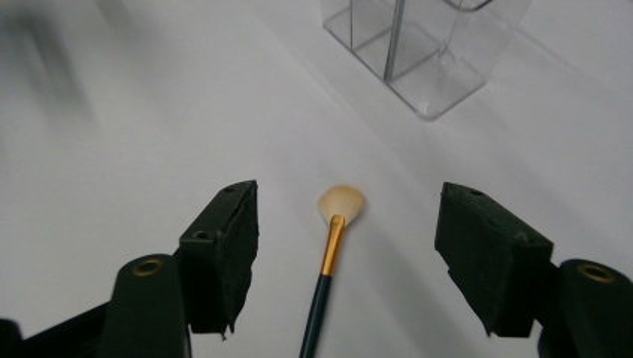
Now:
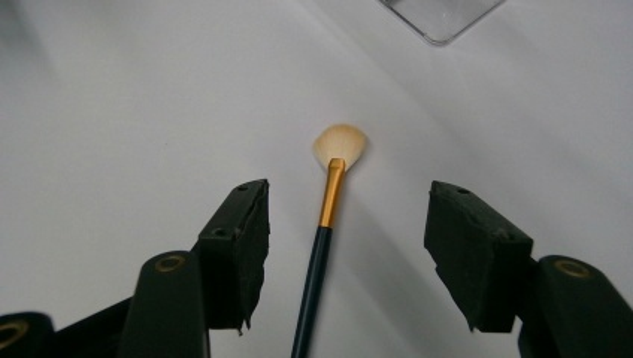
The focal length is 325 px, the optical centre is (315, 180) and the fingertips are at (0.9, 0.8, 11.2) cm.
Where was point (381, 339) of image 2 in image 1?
out of view
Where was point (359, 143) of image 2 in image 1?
[357, 202]
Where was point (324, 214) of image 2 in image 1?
[325, 263]
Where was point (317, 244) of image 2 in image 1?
[318, 290]
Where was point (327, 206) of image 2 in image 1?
[328, 257]
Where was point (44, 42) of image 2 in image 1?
[86, 91]
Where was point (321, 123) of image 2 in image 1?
[326, 182]
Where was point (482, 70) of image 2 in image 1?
[464, 143]
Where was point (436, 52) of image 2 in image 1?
[426, 126]
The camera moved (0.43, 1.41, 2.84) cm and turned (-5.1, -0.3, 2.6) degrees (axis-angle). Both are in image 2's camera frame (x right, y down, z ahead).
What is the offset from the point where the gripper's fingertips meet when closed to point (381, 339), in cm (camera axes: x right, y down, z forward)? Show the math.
Same point in image 1: out of view, so can't triangulate
Depth by eye: about 14.1 cm
Right of the camera = (x - centre x) * depth / focal length = (381 - 315) * 14.1 / 325 = 2.9 cm
Down from the camera = (y - centre y) * depth / focal length = (339 - 180) * 14.1 / 325 = 6.9 cm
From the fingertips = (right, down, depth) - fingertips = (2.9, 6.9, 14.1) - (0.9, 0.8, 11.2) = (2.0, 6.1, 2.9) cm
Between the fingers? no
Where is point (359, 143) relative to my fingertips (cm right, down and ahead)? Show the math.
Same point in image 1: (357, 202)
Lens distortion: small
With the camera's turn undone = (357, 202) rotated by (5.1, 0.3, -2.6) degrees = (359, 171)
Disparity in y = 171 - 143 = 28 px
Pixels from centre = 171 - 180 = -9 px
Depth = (focal length * move down - pixels from centre * move ahead) / disparity = (325 * 1.41 - (-9) * 2.84) / 28 = (458.25 - (-25.56)) / 28 = 483.81 / 28 = 17.3 cm
Right of the camera = (x - centre x) * depth / focal length = (359 - 315) * 17.3 / 325 = 2.3 cm
Down from the camera = (y - centre y) * depth / focal length = (143 - 180) * 17.3 / 325 = -2.0 cm
From the fingertips = (right, down, depth) - fingertips = (2.3, -2.0, 17.3) - (0.9, 0.8, 11.2) = (1.4, -2.8, 6.1) cm
Between the fingers? no
